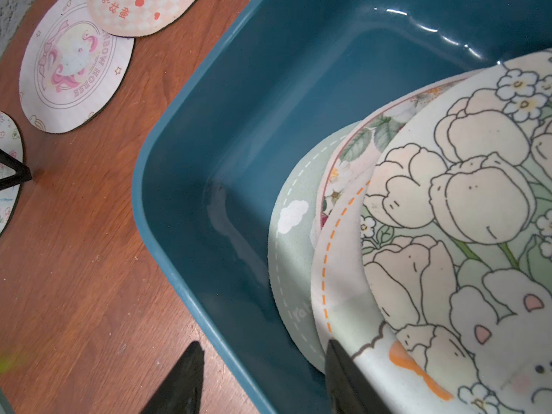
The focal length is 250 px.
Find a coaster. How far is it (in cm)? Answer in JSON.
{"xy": [76, 59], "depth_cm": 27.2}
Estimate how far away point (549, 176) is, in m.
0.12
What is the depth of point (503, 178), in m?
0.13
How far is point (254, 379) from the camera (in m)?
0.12
